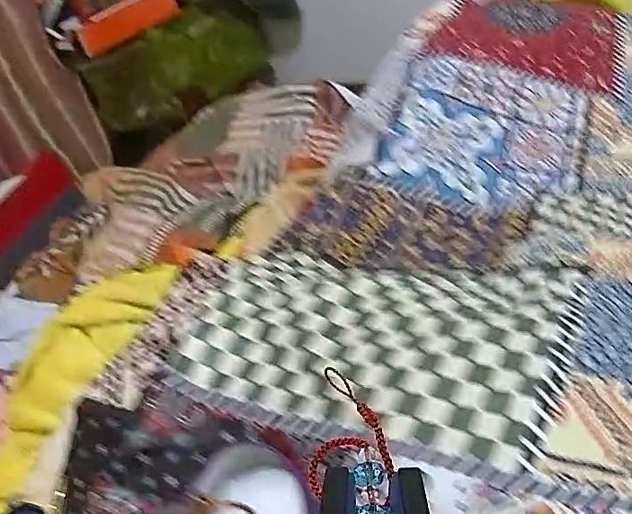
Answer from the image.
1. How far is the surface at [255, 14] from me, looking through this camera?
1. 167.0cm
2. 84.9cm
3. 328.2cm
1.
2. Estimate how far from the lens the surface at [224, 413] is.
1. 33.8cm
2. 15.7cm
1.
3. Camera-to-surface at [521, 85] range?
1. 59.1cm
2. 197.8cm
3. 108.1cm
1.
